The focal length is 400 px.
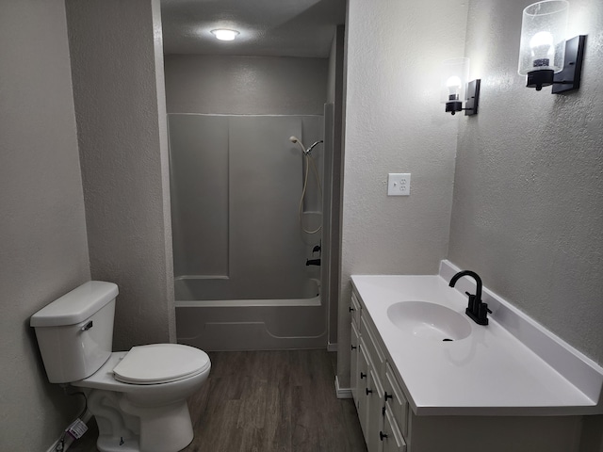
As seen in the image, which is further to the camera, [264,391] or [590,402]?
[264,391]

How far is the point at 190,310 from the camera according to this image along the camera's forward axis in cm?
278

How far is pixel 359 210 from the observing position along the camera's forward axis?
2.10 m

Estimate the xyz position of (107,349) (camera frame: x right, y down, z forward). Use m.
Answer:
(-0.95, 0.61, 1.95)

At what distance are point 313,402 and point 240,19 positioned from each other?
2.38m

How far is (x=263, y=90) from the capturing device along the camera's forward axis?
3.43 m

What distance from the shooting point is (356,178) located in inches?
81.4

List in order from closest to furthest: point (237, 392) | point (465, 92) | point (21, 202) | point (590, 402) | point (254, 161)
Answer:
point (590, 402) < point (21, 202) < point (465, 92) < point (237, 392) < point (254, 161)

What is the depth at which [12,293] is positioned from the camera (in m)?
1.57

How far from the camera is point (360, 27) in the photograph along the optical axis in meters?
1.96

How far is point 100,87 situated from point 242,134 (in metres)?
1.50

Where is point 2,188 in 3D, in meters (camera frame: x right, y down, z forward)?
(-1.13, -0.14, 1.50)

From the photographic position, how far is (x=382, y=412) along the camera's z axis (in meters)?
1.43

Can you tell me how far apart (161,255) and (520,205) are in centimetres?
171

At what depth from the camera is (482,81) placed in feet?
5.83

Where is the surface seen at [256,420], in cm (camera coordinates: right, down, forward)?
(-24, 104, 213)

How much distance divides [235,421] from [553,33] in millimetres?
2174

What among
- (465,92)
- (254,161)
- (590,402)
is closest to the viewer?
(590,402)

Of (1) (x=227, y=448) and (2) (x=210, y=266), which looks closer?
(1) (x=227, y=448)

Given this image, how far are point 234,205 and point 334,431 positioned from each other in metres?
2.03

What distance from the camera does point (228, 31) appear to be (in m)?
2.74

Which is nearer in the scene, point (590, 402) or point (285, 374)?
point (590, 402)

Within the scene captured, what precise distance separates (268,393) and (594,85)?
2.15 m
